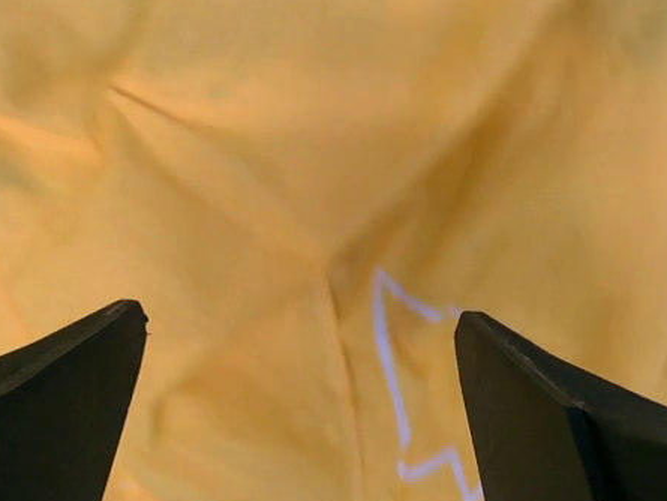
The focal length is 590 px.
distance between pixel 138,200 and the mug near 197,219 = Mug not found
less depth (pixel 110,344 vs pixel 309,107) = Pixel 110,344
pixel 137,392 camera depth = 30.6cm
